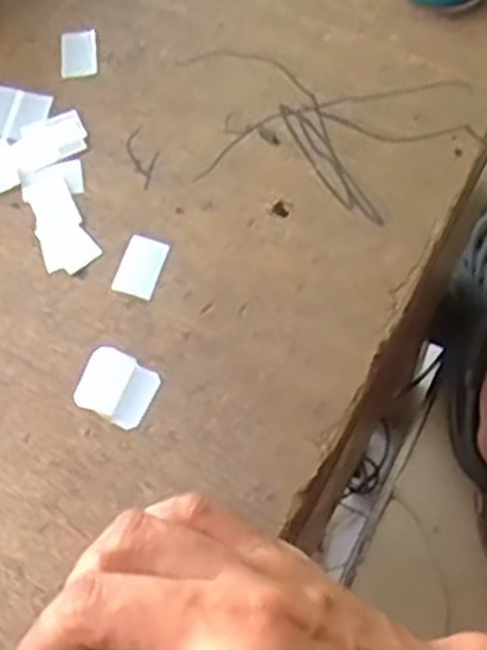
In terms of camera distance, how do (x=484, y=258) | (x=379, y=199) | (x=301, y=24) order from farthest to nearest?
(x=484, y=258) → (x=301, y=24) → (x=379, y=199)

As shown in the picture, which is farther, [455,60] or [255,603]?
[455,60]

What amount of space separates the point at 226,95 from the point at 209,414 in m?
0.143

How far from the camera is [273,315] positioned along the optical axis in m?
0.332

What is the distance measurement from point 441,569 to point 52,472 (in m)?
0.538

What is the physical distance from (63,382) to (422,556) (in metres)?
0.532

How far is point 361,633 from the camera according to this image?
0.256 meters

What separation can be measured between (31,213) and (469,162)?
17.9cm

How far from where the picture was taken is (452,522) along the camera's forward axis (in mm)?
779

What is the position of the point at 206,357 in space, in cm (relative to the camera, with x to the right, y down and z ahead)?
(-1.4, 1.2, 32.7)

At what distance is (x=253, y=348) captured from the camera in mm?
327

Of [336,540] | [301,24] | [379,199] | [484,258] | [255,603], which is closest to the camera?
[255,603]

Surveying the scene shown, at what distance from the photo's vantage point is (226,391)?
0.320 metres

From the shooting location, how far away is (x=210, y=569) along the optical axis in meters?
0.250

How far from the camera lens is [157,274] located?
1.120ft

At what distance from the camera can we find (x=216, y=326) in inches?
13.04

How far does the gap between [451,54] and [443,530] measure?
0.511 metres

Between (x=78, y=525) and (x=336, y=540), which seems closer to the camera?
(x=78, y=525)

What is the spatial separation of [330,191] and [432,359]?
1.963ft

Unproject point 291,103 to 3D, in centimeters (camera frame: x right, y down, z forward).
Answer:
(2.0, -9.3, 37.1)

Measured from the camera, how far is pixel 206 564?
0.251 metres

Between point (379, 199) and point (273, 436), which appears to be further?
point (379, 199)

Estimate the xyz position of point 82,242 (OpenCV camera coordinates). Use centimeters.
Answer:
(-6.4, -3.2, 34.9)
